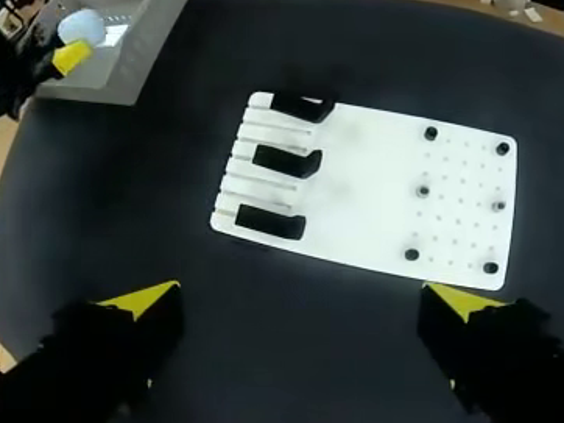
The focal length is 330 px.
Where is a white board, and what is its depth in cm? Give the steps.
Pixel: (366, 206)
Endpoints: (354, 266), (385, 113)
Apparent size = √((385 − 354)² + (266 − 113)²) = 156 px
Physical size ≈ 15.6 cm
Distance from the camera = focal length × physical size / apparent size = 330 × 15.6 / 156 = 33.0 cm
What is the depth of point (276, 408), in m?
0.261
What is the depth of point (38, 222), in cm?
36.3
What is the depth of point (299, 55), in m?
0.376
